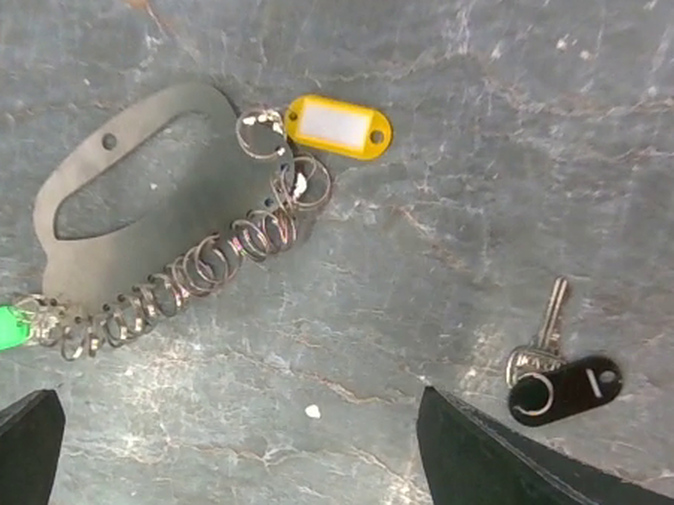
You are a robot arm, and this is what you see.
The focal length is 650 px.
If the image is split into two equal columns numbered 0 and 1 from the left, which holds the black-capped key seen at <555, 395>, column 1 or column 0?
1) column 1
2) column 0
1
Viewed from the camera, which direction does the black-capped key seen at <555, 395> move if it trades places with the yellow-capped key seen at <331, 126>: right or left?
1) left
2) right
1
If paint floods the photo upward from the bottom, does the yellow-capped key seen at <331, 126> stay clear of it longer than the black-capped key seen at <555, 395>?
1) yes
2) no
1
